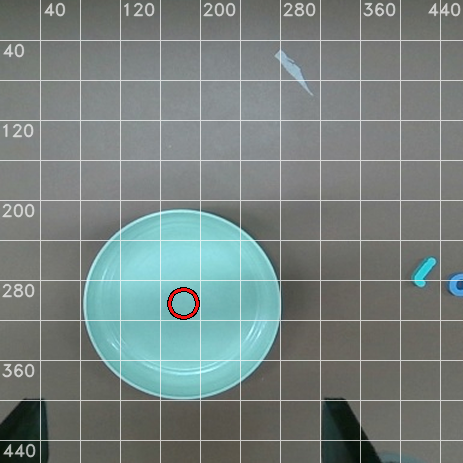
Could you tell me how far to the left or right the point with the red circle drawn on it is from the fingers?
To be in line with the point with the red circle drawn on it, the fingertips should slide 24 mm left.

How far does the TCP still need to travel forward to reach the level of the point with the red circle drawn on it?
The remaining forward travel before the fingers are even with the point with the red circle drawn on it is 322 mm.

